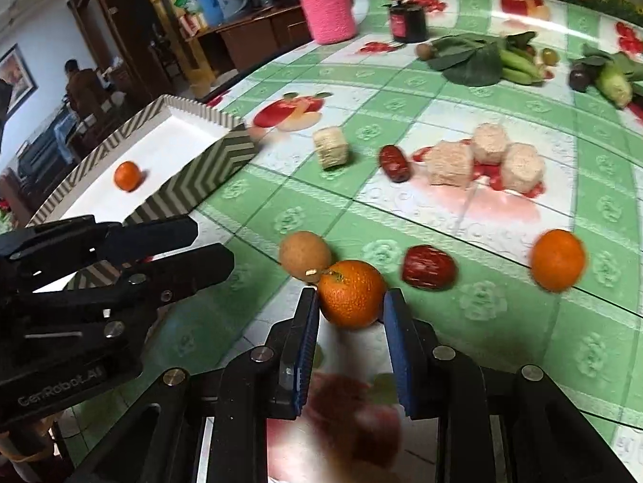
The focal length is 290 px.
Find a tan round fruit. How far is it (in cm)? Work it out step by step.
Location: (304, 255)
Endpoints: (289, 274), (320, 235)
Size in pixels = sqrt((320 - 289)^2 + (274 - 235)^2) = 50 px
Actual size: about 2.5 cm
Depth = focal length * actual size / size in pixels = 290 * 2.5 / 50 = 14.5 cm
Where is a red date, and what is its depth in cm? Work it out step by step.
Location: (428, 267)
Endpoints: (402, 262), (458, 274)
Size in pixels = sqrt((458 - 402)^2 + (274 - 262)^2) = 57 px
Actual size: about 2.7 cm
Depth = focal length * actual size / size in pixels = 290 * 2.7 / 57 = 13.7 cm
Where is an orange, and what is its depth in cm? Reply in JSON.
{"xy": [352, 301], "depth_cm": 11.5}
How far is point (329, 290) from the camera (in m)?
0.118
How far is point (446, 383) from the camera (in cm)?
6.7
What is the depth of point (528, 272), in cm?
13.1
